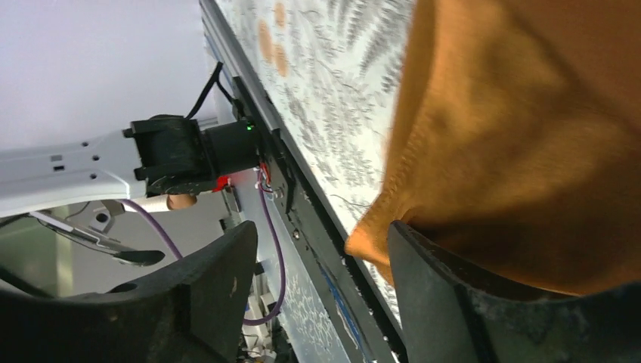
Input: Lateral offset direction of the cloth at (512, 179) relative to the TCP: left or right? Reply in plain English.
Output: To center on the cloth at (512, 179), the arm must translate right.
